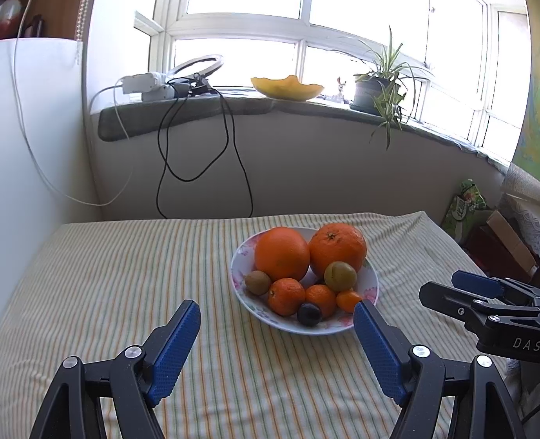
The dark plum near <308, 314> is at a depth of 211 mm.
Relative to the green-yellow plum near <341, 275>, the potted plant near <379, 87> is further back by 252 mm.
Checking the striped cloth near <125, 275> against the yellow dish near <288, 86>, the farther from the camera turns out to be the yellow dish.
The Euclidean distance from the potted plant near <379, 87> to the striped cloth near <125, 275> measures 648 mm.
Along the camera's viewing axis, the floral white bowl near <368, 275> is 275 mm out.
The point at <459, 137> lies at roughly 1385 mm from the camera.
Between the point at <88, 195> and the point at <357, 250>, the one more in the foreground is the point at <357, 250>.
